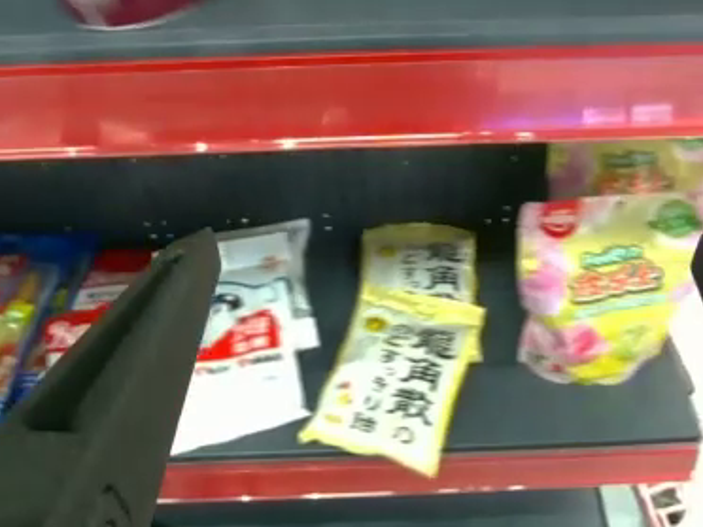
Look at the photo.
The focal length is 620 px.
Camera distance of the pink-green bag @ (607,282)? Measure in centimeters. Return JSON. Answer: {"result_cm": 52.3}
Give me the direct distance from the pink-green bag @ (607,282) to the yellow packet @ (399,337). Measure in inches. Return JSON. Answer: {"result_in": 8.3}
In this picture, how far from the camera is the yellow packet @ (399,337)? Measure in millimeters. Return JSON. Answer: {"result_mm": 629}
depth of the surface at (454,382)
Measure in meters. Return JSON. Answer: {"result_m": 0.591}
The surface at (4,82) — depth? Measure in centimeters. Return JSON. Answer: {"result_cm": 28.2}
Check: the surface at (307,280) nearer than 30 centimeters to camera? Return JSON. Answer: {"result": false}
